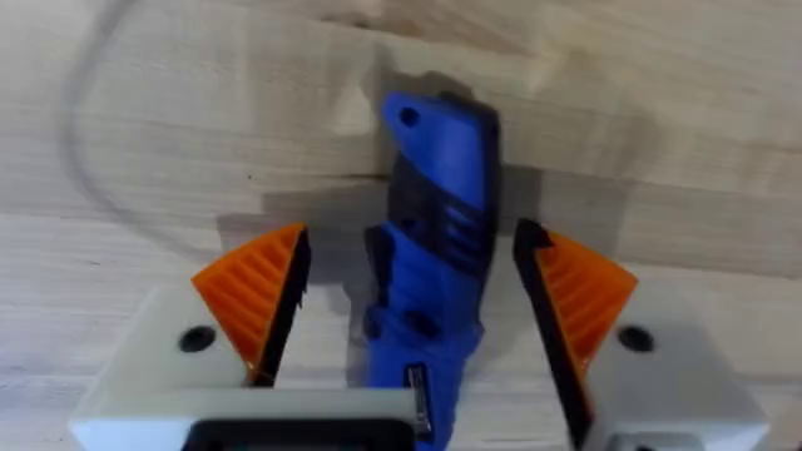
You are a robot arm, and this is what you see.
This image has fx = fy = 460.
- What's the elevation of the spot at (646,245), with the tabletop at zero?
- Its height is 0 centimeters.
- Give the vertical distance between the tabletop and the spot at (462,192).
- It's 4 centimeters up.
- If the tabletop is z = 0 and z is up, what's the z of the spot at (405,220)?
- Its height is 3 centimeters.
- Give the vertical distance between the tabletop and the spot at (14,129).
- Its height is 0 centimeters.
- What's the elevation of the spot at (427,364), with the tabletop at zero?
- Its height is 4 centimeters.
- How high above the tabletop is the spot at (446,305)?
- Its height is 4 centimeters.
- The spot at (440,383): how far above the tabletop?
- It's 4 centimeters up.
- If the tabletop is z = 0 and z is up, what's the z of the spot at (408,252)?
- Its height is 3 centimeters.
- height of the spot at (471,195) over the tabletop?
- Its height is 4 centimeters.
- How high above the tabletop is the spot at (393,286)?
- It's 3 centimeters up.
